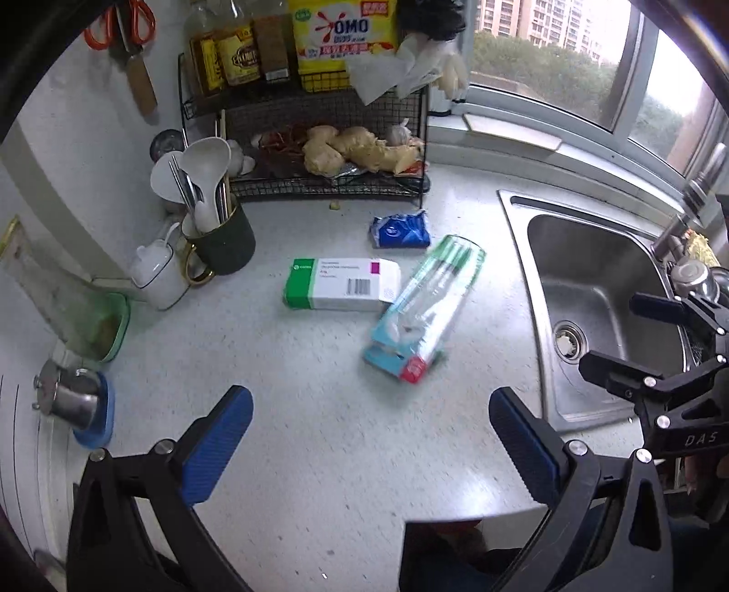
Q1. Between the steel sink at pixel <592, 292> and the white-and-green carton at pixel <340, 283>, which is at greater depth?
A1. the steel sink

Q2. What margin of depth does the crumpled blue wrapper at pixel <401, 230> have over the spot at pixel <321, 409> (centimetres)?
A2. 9.1cm

Q3. So how far away from us is the dark utensil cup at pixel <226, 239> in this picture (centimetres)?
A3. 31.7cm

Q4. What's the range from the camera to the spot at pixel <592, 394> (centimetres)?
A4. 26.5cm

Q5. depth of the white jar at pixel <157, 278>
Give it in centimetres.
A5. 29.3cm

Q6. Figure out whether the spot at pixel <173, 241> or the spot at pixel <437, 523> is nearer the camera.
A6. the spot at pixel <437, 523>

Q7. I want to know how far the spot at pixel <480, 172> is from the camera. Give it in centimetres.
A7. 47.2cm

Q8. Estimate depth: the spot at pixel <271, 400>. Give it in centimetres.
A8. 28.1cm

